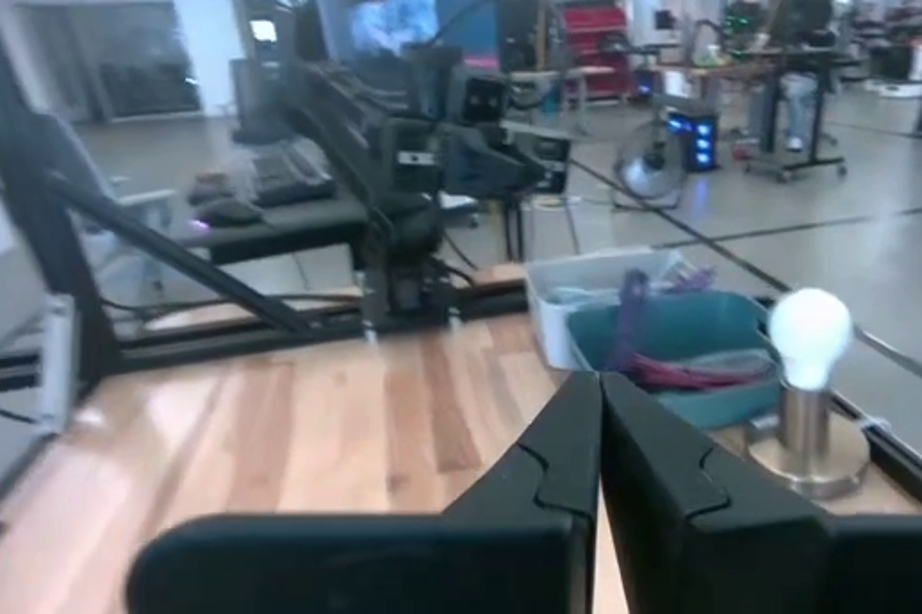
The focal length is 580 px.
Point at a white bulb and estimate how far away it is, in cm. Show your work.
Pixel: (810, 320)
Endpoints: (810, 290), (810, 389)
Size in the image = 389 - 290 = 99 px
Actual size ≈ 7.7 cm
Distance from the camera = focal length · actual size / size in the image = 580 · 7.7 / 99 = 45.1 cm
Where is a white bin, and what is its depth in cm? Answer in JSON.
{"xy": [587, 272], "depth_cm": 73.6}
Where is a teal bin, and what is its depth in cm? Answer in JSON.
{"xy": [707, 322], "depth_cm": 63.0}
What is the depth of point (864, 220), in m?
3.718
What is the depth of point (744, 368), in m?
0.546
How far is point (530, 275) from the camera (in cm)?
71.5
